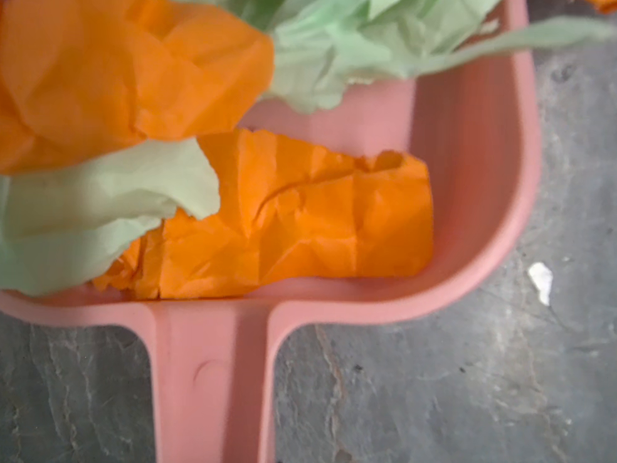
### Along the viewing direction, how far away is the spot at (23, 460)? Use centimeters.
12.5

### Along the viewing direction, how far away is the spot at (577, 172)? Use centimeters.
13.7

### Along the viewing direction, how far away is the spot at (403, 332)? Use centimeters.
13.4

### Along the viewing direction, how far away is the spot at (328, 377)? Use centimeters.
13.2

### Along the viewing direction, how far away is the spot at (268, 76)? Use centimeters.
8.1

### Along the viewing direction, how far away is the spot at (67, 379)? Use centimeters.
12.5

